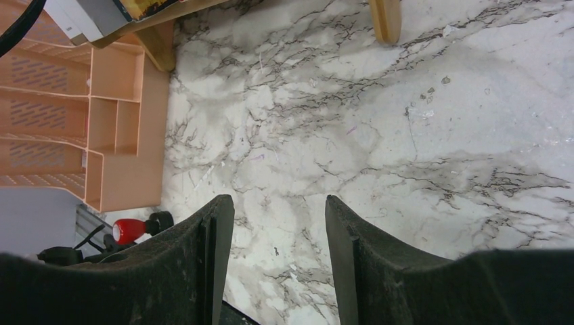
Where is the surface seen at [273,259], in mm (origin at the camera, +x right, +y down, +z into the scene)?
(-17, 106, 326)

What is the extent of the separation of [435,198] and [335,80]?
0.137 meters

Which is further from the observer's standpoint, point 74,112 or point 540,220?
point 74,112

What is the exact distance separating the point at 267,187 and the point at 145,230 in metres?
0.221

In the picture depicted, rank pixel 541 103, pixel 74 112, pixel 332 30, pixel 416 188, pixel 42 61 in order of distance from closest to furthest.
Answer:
1. pixel 541 103
2. pixel 416 188
3. pixel 332 30
4. pixel 42 61
5. pixel 74 112

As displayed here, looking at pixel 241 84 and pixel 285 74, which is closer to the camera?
pixel 285 74

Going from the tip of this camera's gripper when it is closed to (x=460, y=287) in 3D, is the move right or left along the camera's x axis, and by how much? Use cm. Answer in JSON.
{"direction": "right", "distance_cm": 2.7}

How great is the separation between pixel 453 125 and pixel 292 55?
17.3 centimetres

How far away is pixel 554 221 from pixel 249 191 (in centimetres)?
27.1

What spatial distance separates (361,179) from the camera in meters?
0.261

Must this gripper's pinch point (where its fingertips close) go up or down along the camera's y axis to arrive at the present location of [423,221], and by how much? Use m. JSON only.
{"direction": "down", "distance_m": 0.026}

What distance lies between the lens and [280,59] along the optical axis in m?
0.319

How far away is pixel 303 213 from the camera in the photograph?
301 millimetres

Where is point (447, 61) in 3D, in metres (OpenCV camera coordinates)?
(0.119, -0.077, 0.219)

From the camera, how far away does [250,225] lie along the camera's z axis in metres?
0.349

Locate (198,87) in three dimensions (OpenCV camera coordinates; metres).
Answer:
(-0.127, -0.108, 0.412)

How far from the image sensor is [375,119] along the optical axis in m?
0.253

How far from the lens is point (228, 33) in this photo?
0.373m

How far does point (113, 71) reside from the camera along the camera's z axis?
448 millimetres

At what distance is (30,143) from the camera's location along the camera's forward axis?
0.574 meters

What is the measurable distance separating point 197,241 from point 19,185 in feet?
2.022

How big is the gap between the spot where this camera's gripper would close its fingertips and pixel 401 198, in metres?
0.134

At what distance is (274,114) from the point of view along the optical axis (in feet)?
1.065

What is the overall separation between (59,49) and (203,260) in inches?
26.04

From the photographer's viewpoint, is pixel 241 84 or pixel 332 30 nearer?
pixel 332 30

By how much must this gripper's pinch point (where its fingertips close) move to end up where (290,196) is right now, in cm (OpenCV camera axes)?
(0.7, 1.5, 16.2)

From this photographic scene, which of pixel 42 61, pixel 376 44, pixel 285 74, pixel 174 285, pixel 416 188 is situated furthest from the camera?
pixel 42 61
